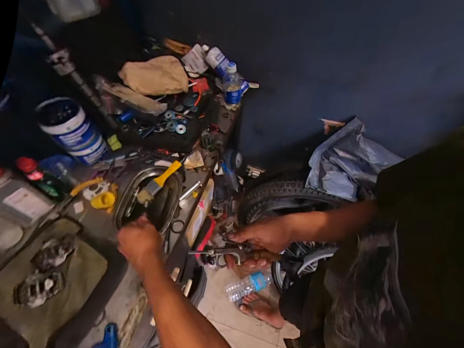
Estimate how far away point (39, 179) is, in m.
0.528
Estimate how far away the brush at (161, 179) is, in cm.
61.7
